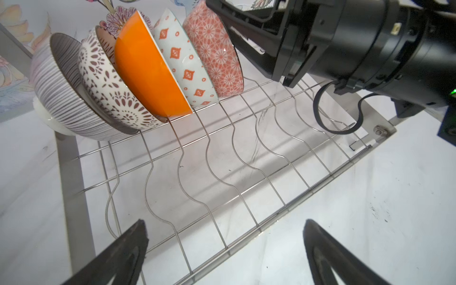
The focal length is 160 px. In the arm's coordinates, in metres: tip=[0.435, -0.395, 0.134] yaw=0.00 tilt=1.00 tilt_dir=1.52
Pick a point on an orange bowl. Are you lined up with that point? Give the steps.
Orange bowl: at (143, 68)
Where the gripper would land if it went straight down: (216, 234)
Error right in the image ≈ -0.077 m
Error up in the image ≈ 0.127 m
Image right, in the arm's axes = (cos(yaw), sin(yaw)) = (cos(0.00), sin(0.00)) = (1.000, 0.000)
Image up, in the arm's axes = (-sin(yaw), cos(yaw)) = (0.000, 1.000)
Move = error right · image right + error up · image up = -0.077 · (1.000, 0.000) + 0.127 · (0.000, 1.000) = (-0.077, 0.127) m
Goal = tip + move = (0.435, -0.395) + (-0.077, 0.127) = (0.358, -0.268) m
Length of the move = √((-0.077)² + 0.127²) = 0.149 m
Lined up (within 0.02 m)? 0.149 ≥ 0.02, so no
